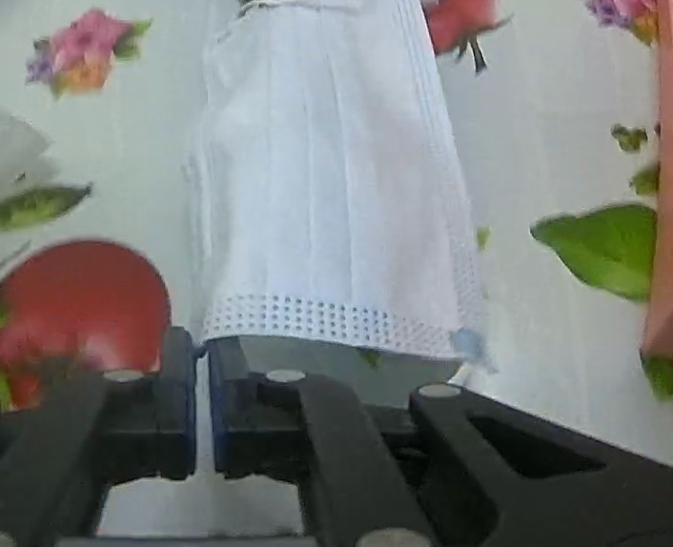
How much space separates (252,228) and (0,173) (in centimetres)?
13.2

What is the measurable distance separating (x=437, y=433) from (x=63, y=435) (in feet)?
0.162

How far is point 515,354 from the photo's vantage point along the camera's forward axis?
0.683ft

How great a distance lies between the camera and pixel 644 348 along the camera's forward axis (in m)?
0.202

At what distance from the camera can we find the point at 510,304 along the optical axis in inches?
8.52

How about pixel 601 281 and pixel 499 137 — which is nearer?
pixel 601 281

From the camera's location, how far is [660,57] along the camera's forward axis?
253 millimetres

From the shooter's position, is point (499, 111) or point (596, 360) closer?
point (596, 360)

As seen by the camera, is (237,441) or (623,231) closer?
(237,441)

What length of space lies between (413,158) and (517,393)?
0.076 metres

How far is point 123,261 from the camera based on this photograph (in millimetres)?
239

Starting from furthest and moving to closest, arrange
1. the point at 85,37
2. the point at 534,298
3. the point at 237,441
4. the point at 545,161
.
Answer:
the point at 85,37 → the point at 545,161 → the point at 534,298 → the point at 237,441

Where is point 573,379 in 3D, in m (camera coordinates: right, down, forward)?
(0.071, 0.033, 0.203)

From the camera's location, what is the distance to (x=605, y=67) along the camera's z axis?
0.848 ft

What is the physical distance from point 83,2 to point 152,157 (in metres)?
0.115

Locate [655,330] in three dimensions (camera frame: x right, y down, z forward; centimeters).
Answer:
(9.4, 1.9, 19.3)

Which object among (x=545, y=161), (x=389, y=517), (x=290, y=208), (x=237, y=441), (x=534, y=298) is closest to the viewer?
(x=389, y=517)

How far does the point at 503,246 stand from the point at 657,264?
0.052 meters

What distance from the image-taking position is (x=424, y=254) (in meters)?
0.196

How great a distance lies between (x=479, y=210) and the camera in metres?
0.234

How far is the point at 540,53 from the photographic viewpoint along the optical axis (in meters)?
0.265

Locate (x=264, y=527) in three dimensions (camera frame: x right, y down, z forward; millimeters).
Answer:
(-18, 72, 192)
